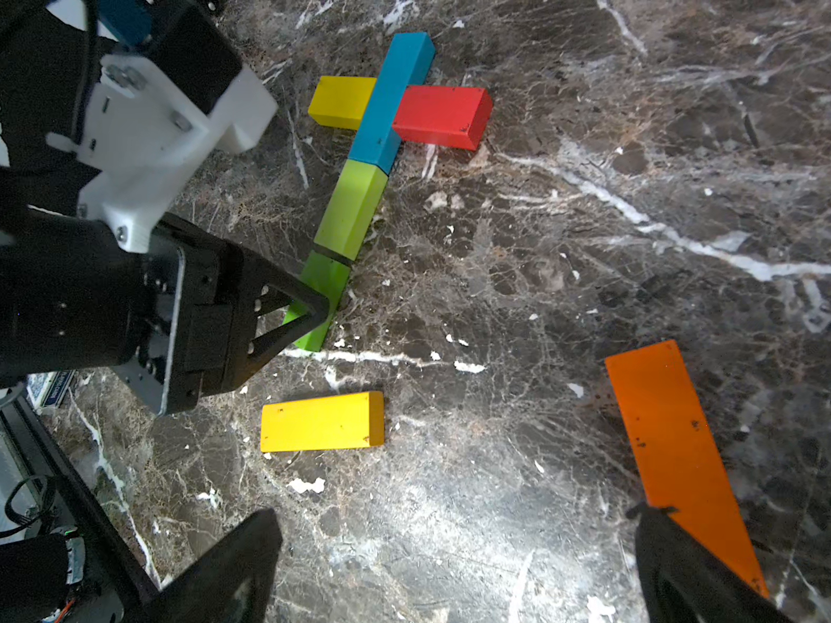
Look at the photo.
The distance separating the long orange block at (672, 438) from the fingertips is 101 millimetres.
To line the gripper up with the short yellow block at (340, 102), it should move 84 millimetres to the left and 109 millimetres up.
The longer yellow block at (321, 421) is positioned to the gripper's left.
You point straight at the red block at (441, 116) after moving 8 millimetres to the left and 97 millimetres up.
